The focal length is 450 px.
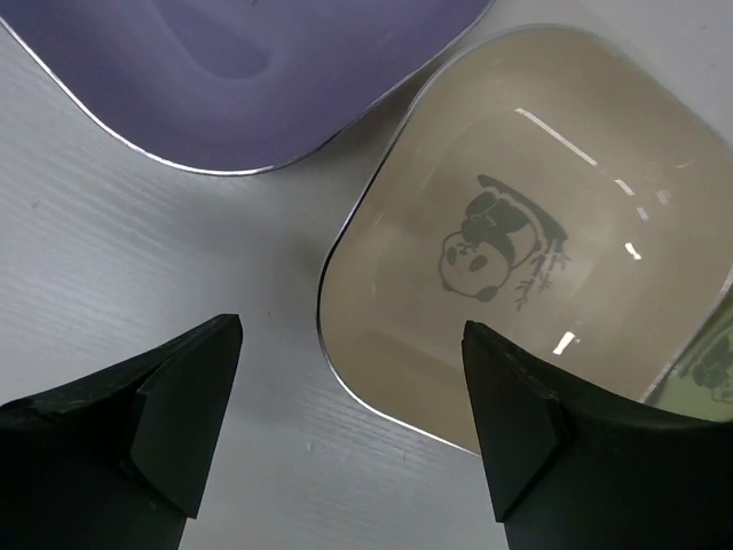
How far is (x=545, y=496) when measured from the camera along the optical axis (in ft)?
0.26

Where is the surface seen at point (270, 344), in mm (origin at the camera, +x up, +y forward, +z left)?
(-27, 185, 39)

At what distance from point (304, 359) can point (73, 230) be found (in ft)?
0.32

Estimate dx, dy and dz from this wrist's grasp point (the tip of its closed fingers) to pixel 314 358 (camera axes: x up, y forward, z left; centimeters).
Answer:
(-1.6, 4.0, 1.6)

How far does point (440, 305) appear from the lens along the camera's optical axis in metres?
0.19

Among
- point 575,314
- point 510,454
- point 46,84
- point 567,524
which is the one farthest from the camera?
point 575,314

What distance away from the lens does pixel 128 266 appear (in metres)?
0.17

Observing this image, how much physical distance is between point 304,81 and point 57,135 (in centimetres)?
8.6

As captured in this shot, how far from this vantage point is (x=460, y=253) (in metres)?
0.19

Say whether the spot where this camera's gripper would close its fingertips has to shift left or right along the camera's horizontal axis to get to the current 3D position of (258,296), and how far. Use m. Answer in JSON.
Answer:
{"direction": "left", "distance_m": 0.037}

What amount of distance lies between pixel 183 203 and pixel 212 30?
0.06 m

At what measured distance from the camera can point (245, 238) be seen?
171 millimetres

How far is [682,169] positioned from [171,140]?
180 millimetres

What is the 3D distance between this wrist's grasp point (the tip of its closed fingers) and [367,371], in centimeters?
4.8

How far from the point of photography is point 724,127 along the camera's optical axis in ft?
0.62

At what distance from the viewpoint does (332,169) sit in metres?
0.17

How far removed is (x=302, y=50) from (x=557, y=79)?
0.290ft

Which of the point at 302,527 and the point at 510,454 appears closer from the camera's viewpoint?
the point at 510,454

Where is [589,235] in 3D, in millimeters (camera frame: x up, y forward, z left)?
(19, 192, -96)

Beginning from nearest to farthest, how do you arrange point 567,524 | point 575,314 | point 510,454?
point 567,524 < point 510,454 < point 575,314

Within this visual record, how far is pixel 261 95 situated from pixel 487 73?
0.08 metres

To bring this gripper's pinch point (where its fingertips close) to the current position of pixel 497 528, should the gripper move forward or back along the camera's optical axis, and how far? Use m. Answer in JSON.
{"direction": "back", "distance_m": 0.042}

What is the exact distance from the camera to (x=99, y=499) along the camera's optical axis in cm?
7.4

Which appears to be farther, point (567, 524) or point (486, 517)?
point (486, 517)

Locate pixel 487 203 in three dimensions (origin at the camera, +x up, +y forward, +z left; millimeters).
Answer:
(31, 181, -49)

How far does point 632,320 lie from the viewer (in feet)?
0.62

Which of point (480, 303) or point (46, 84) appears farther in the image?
point (480, 303)
